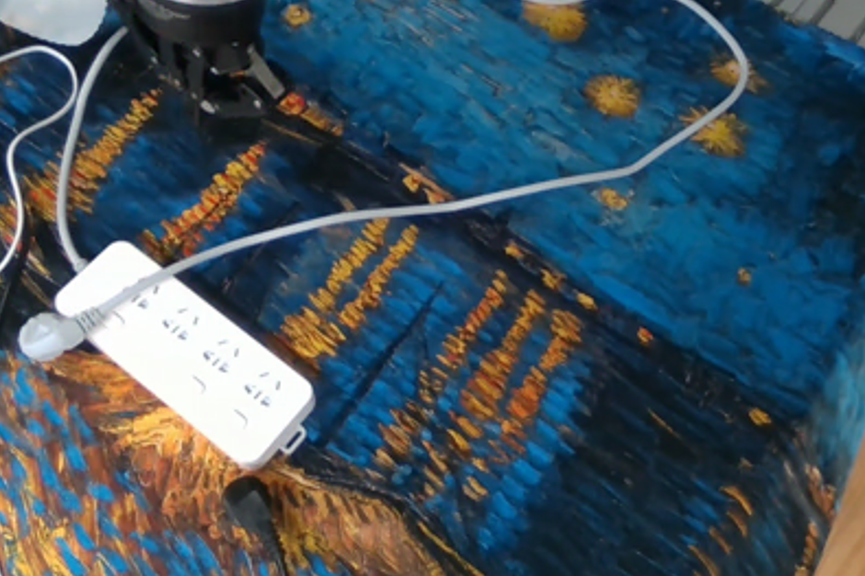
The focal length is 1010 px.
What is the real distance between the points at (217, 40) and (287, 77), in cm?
5.6
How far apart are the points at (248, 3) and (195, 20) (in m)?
0.029
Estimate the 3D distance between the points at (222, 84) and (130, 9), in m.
0.069
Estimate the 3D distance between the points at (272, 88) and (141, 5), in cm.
8.7
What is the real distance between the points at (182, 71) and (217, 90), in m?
0.024
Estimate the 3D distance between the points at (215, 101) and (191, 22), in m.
0.097
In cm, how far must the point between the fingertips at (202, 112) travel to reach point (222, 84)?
5.5
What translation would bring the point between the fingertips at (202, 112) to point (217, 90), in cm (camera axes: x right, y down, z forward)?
2.2, -1.0, -5.1
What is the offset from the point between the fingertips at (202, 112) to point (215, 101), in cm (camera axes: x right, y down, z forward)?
2.1, -0.3, -5.4
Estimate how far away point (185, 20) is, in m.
0.523
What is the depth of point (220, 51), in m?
0.569
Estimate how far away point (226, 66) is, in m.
0.578
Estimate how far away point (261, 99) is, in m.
0.576
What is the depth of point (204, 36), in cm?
53.6
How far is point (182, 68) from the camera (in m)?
0.614
